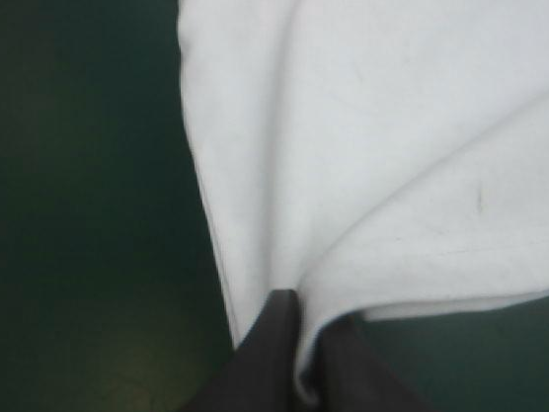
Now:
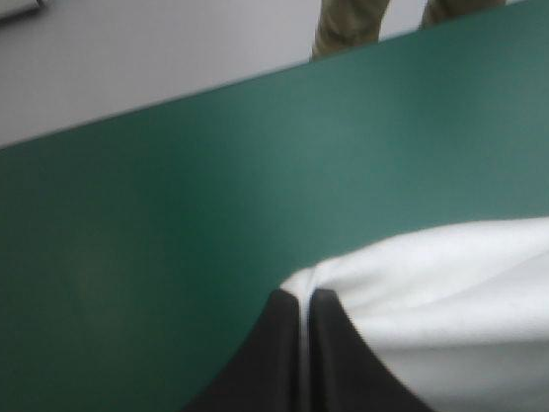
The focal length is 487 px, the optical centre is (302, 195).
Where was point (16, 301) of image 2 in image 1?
out of view
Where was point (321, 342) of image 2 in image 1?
on the gripper
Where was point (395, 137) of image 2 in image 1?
out of view
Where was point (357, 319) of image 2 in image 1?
moved
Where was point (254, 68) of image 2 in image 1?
out of view
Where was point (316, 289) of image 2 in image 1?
moved
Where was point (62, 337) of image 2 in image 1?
out of view
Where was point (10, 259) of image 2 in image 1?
out of view
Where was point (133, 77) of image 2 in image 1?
out of view
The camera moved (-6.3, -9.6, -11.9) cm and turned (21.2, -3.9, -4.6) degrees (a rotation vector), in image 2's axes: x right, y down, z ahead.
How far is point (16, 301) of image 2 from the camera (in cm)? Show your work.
Match in image 1: out of view, so can't triangulate
Depth ≈ 48.1 cm
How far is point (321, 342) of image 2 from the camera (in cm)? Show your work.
Match in image 1: it moves with the camera, so can't triangulate
Depth ≈ 9.1 cm
